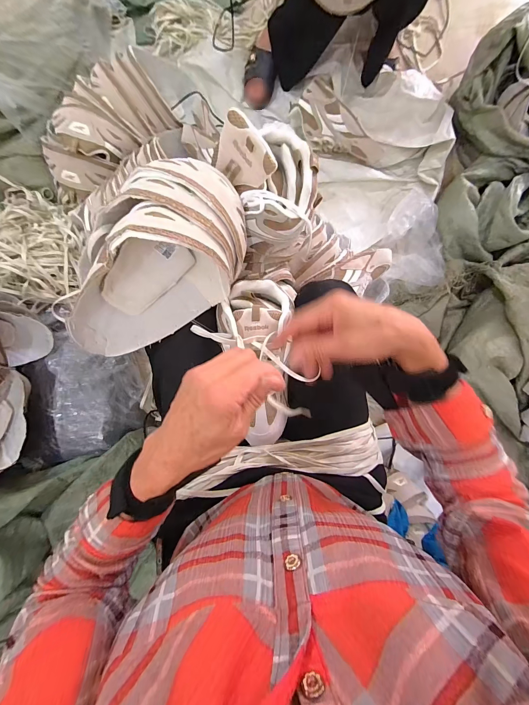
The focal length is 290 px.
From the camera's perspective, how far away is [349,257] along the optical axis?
0.603 metres

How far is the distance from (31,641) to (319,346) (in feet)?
1.054

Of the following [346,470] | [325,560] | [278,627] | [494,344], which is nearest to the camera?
[278,627]

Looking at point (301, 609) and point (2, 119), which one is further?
point (2, 119)

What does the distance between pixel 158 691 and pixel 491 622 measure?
0.621 feet

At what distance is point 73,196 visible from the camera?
2.338 feet

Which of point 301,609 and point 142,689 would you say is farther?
point 301,609

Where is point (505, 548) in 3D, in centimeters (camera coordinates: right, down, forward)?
(18.9, 15.4, 22.6)

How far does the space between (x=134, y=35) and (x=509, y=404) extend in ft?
4.774

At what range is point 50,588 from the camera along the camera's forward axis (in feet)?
0.826

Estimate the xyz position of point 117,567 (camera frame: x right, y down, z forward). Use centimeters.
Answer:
(-13.7, 19.9, 26.7)

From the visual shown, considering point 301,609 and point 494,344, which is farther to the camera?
point 494,344

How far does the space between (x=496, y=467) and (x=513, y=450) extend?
49.2 cm

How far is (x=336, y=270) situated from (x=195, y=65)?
2.701 feet

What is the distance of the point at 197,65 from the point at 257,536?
3.902ft

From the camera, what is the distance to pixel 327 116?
734 mm

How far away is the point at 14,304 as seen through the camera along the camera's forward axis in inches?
24.78

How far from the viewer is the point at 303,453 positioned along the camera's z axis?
1.386 ft

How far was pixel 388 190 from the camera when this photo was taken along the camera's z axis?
0.848 m

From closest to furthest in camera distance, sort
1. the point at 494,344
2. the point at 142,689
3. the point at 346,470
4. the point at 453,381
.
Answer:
the point at 142,689, the point at 453,381, the point at 346,470, the point at 494,344

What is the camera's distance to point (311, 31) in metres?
0.728

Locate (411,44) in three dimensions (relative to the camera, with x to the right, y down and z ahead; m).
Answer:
(0.461, -0.967, 0.904)

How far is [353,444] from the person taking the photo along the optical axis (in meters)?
0.417
